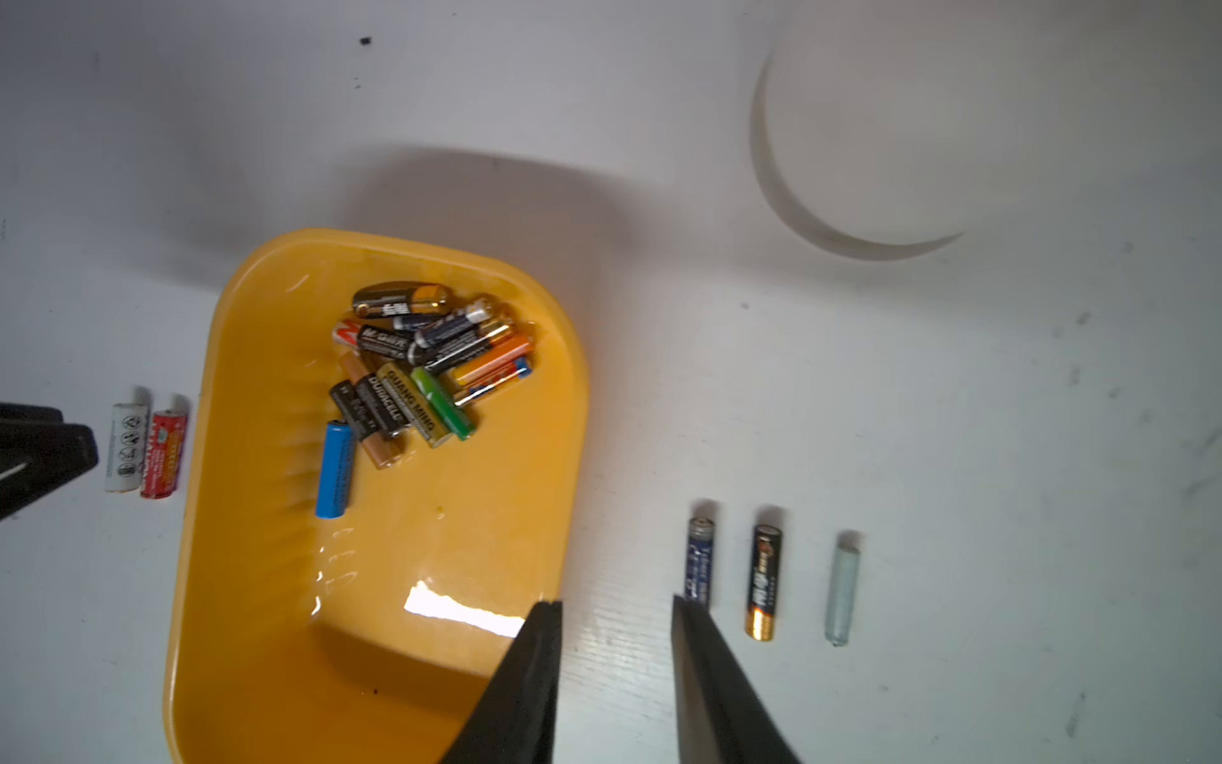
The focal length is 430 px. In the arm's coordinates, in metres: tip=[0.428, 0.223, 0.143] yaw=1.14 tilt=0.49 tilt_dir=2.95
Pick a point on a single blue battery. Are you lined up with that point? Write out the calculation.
Single blue battery: at (333, 471)
Spot straight below the gripper: (643, 486)
Error right in the picture ≈ -0.166 m
Error up in the picture ≈ 0.004 m
Picture right, in the arm's axes = (cos(yaw), sin(yaw)) = (cos(1.14), sin(1.14)) = (0.418, 0.909)
Picture up, in the arm's axes = (-sin(yaw), cos(yaw)) = (-0.909, 0.418)
Move = error right × picture right + error up × picture up = -0.166 × (0.418, 0.909) + 0.004 × (-0.909, 0.418) = (-0.073, -0.149) m
Target = tip + move = (0.428, 0.223) + (-0.073, -0.149) = (0.355, 0.074) m
Length of the move = √((-0.073)² + (-0.149)²) = 0.166 m
Lined up (within 0.02 m)? 0.166 ≥ 0.02, so no
